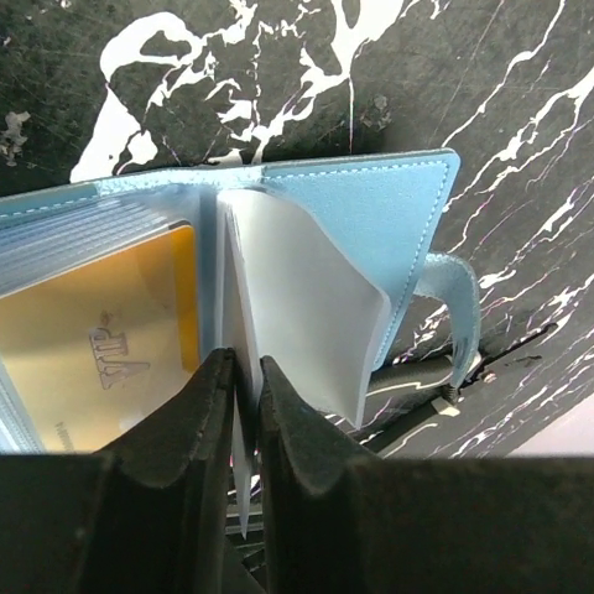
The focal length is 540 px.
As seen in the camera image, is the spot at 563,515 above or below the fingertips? below
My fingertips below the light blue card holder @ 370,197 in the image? yes
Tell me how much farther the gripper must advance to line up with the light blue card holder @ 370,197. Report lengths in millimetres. 48 millimetres
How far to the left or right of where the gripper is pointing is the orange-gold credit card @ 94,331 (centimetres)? left: 4.2 centimetres
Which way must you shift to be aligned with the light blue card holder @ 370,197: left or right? right
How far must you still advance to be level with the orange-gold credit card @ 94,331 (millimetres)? 10 millimetres
